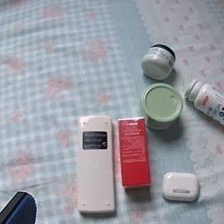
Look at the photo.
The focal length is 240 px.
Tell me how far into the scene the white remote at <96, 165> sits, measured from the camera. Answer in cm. 36.6 centimeters
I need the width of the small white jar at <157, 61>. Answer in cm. 5.6 centimeters
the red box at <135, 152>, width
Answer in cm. 4.3 centimeters
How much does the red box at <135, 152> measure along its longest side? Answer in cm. 10.6 centimeters
